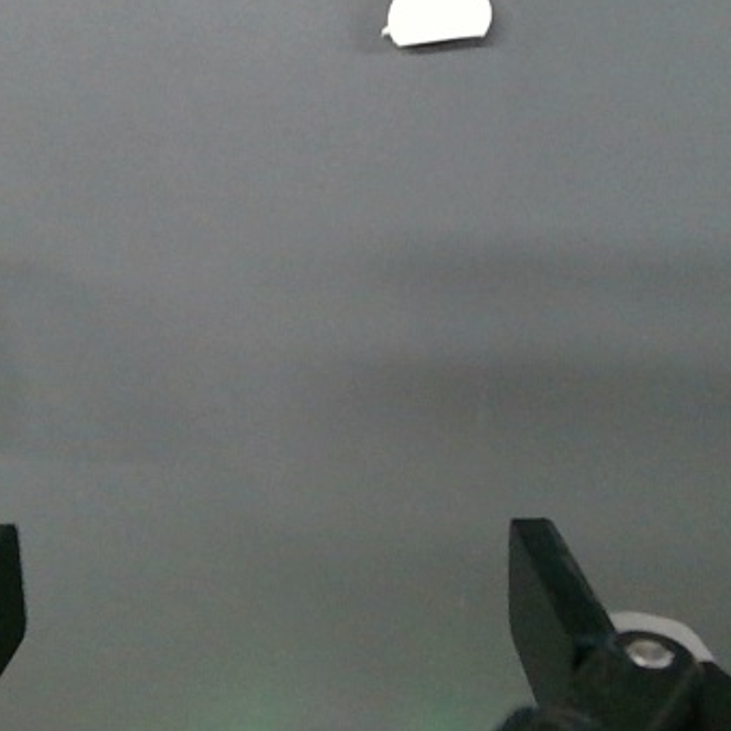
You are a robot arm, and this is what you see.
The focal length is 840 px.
Query: Does the hand have to go higher or lower in its camera image to point at the small white half-round bun near (440, 7)?
Result: up
Query: Tell me whether the small white half-round bun near (440, 7) sits left of the fingers. Return a boolean.
Result: false
Query: What's the distance to the small white half-round bun near (440, 7) from the camera position in millimeters?
Result: 523 mm
